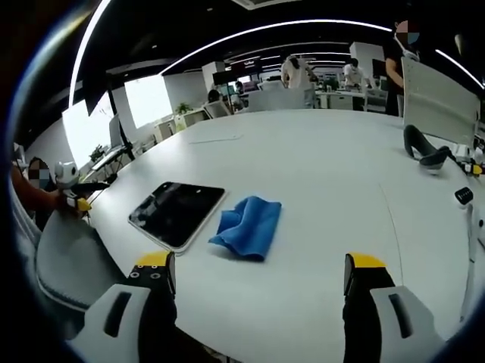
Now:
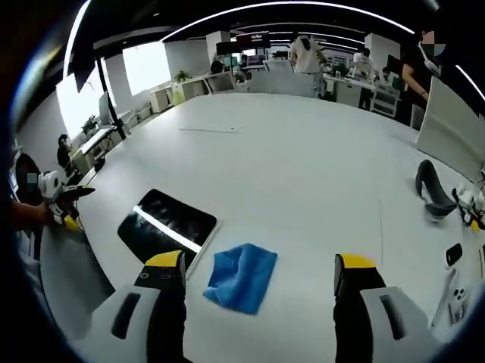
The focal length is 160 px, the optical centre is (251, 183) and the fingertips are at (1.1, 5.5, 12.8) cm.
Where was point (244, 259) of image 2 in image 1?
[249, 206]
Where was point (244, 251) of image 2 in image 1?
[249, 202]
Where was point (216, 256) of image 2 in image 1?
[223, 213]
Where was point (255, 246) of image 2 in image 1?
[259, 199]
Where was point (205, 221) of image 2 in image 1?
[213, 193]
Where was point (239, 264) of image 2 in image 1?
[244, 211]
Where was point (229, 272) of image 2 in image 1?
[236, 223]
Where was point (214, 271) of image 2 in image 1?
[221, 224]
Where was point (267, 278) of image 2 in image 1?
[272, 225]
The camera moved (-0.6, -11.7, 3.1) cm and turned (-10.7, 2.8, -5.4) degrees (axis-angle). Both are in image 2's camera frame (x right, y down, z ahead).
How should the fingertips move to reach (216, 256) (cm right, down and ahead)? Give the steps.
In image 1: (223, 213)
Lens distortion: too large to triangulate
Estimated depth ≈ 22.5 cm
Right of the camera ≈ -5.5 cm
Down from the camera ≈ 11.4 cm
Offset = (right, down, depth) - fingertips = (-5.5, 11.4, 22.5) - (1.1, 5.5, 12.8) = (-6.6, 5.9, 9.7) cm
Between the fingers? no
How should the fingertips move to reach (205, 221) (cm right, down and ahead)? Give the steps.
In image 1: (213, 193)
Lens distortion: small
Corrected for the turn = (213, 193) rotated by (10.7, -2.8, 5.4) degrees = (205, 159)
Shift in y = 159 - 221 = -62 px
Pixels from centre = 159 - 183 = -24 px
Depth = (focal length × move down - pixels from centre × move ahead) / shift = (160 × (-11.7) - (-24) × 3.1) / (-62) = (-1872 - (-74.4)) / (-62) = -1797.6 / (-62) = 29.0 cm
Right of the camera ≈ -8.8 cm
Down from the camera ≈ 7.2 cm
Offset = (right, down, depth) - fingertips = (-8.8, 7.2, 29.0) - (1.1, 5.5, 12.8) = (-9.9, 1.7, 16.2) cm
Between the fingers? no
